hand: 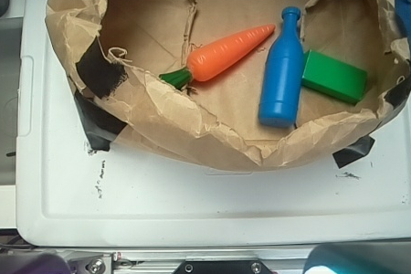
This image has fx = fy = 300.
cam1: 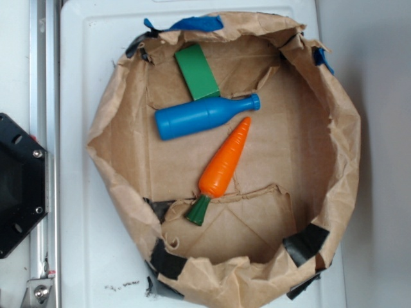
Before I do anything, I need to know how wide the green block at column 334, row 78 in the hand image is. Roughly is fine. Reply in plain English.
It's about 33 mm across.
